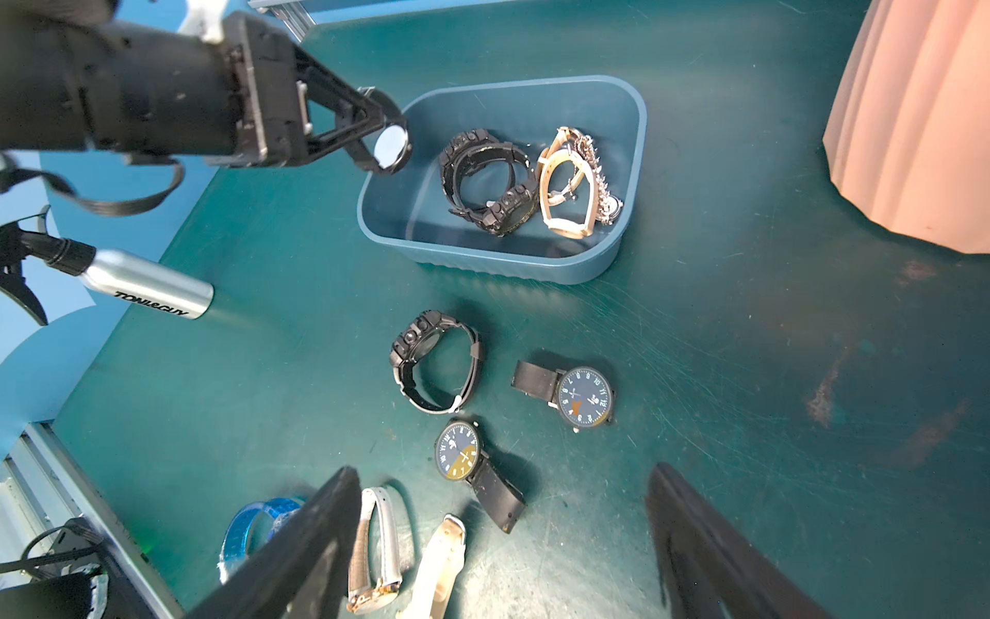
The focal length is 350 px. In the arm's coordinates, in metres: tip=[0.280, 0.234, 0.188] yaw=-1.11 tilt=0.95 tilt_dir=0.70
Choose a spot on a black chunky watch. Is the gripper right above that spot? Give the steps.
Black chunky watch: at (417, 340)
Spot straight below the gripper: (573, 484)
Offset right in the picture ≈ -0.108 m
Offset up in the picture ≈ 0.096 m
Picture right, in the arm's axes = (cos(yaw), sin(yaw)) = (cos(-1.11), sin(-1.11)) = (0.445, -0.896)
Picture up, in the arm's axes = (-sin(yaw), cos(yaw)) = (0.896, 0.445)
Move = offset right × picture right + offset up × picture up = -0.108 × (0.445, -0.896) + 0.096 × (0.896, 0.445) = (0.038, 0.139) m
New position = tip + move = (0.280, 0.234) + (0.038, 0.139) = (0.318, 0.373) m
Length of the move = √(0.038² + 0.139²) = 0.144 m
Lined up (within 0.02 m)? 0.144 ≥ 0.02, so no
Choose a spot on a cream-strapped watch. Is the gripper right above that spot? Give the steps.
Cream-strapped watch: at (441, 564)
Spot straight below the gripper: (573, 484)
Offset right in the picture ≈ -0.085 m
Offset up in the picture ≈ -0.044 m
Picture right, in the arm's axes = (cos(yaw), sin(yaw)) = (cos(-1.11), sin(-1.11)) = (0.445, -0.896)
Picture up, in the arm's axes = (-sin(yaw), cos(yaw)) = (0.896, 0.445)
Move = offset right × picture right + offset up × picture up = -0.085 × (0.445, -0.896) + (-0.044) × (0.896, 0.445) = (-0.077, 0.057) m
New position = tip + move = (0.280, 0.234) + (-0.077, 0.057) = (0.203, 0.291) m
Length of the move = √((-0.077)² + 0.057²) = 0.096 m
Lined up (within 0.02 m)? 0.096 ≥ 0.02, so no
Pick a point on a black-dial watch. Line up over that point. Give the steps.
Black-dial watch: at (459, 454)
Spot straight below the gripper: (573, 484)
Offset right in the picture ≈ -0.084 m
Offset up in the picture ≈ 0.019 m
Picture right, in the arm's axes = (cos(yaw), sin(yaw)) = (cos(-1.11), sin(-1.11)) = (0.445, -0.896)
Picture up, in the arm's axes = (-sin(yaw), cos(yaw)) = (0.896, 0.445)
Move = offset right × picture right + offset up × picture up = -0.084 × (0.445, -0.896) + 0.019 × (0.896, 0.445) = (-0.020, 0.084) m
New position = tip + move = (0.280, 0.234) + (-0.020, 0.084) = (0.260, 0.318) m
Length of the move = √((-0.020)² + 0.084²) = 0.086 m
Already lined up (within 0.02 m)? 0.086 ≥ 0.02, so no
